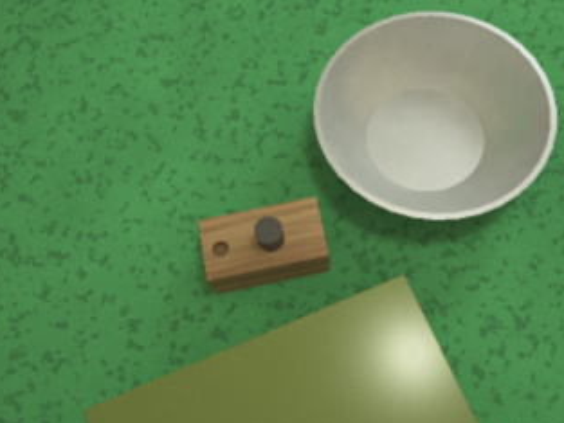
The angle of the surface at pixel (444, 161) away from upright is 90°.
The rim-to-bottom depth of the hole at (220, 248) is 0.6 centimeters.
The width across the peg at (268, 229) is 1.4 centimeters.
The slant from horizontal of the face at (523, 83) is 60°.
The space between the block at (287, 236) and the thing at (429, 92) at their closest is 1.6 centimeters.
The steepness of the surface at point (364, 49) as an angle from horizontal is 61°.
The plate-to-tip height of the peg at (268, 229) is 1.3 centimeters.
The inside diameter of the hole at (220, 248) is 0.9 centimeters.
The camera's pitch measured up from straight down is 23°.
